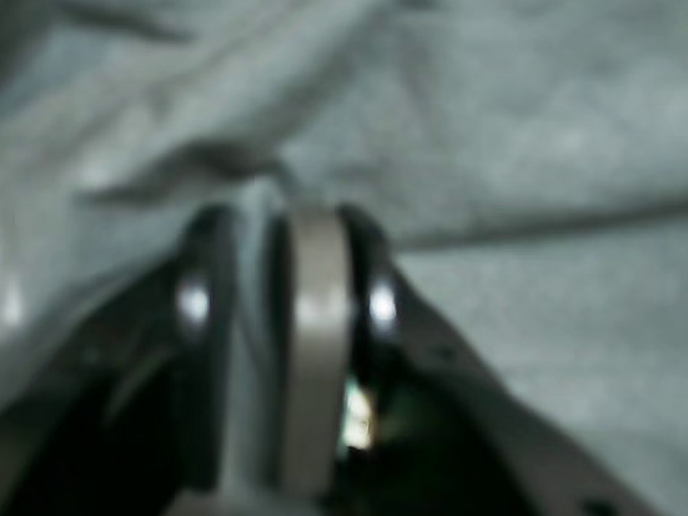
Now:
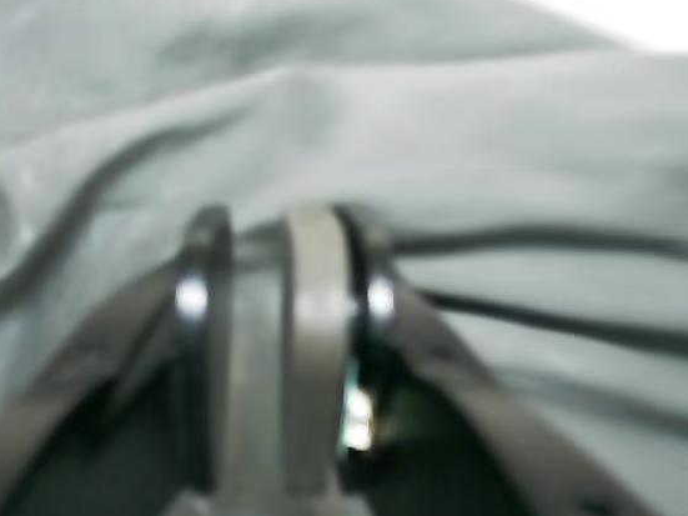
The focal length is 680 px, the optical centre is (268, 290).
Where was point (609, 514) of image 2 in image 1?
on the gripper
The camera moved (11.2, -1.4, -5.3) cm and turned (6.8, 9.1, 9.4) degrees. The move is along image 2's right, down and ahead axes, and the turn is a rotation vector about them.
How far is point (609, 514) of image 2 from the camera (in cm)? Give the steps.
Same point in image 1: it moves with the camera, so can't triangulate
Depth: about 6.2 cm
